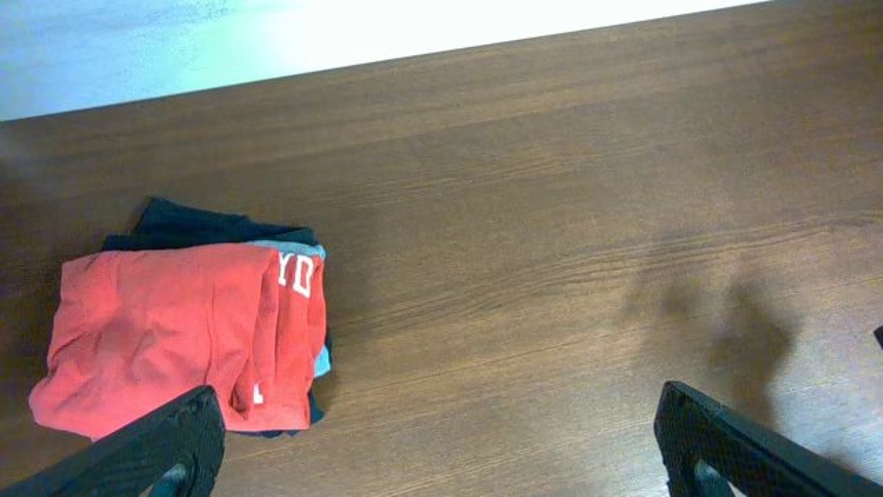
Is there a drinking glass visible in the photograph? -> No, there is no drinking glass visible in the photograph.
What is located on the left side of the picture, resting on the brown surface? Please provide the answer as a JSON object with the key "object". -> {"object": "stack of folded clothes"}
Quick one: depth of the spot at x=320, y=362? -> 18.5 inches
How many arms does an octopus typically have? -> An octopus typically has eight arms.
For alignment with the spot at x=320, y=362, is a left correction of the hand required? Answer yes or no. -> Yes
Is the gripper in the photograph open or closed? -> The gripper is open.
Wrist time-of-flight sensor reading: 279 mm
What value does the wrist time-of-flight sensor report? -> The wrist time-of-flight sensor reports 279 mm.
